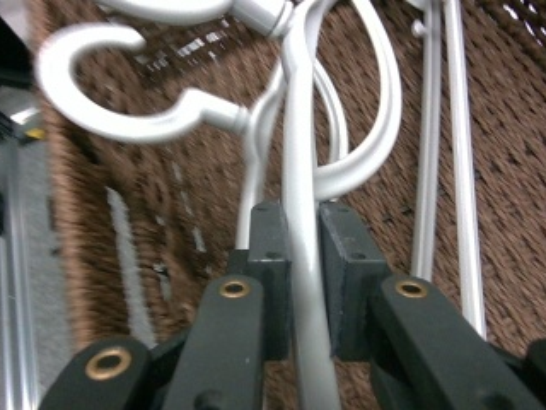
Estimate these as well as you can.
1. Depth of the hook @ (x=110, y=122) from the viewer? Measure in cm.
12.9 centimeters
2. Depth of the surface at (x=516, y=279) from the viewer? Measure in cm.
18.9 centimeters
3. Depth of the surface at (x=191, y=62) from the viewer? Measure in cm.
28.2 centimeters
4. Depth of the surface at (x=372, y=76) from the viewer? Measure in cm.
25.2 centimeters
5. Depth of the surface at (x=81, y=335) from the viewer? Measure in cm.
10.2 centimeters
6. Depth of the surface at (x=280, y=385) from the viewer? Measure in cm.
18.5 centimeters
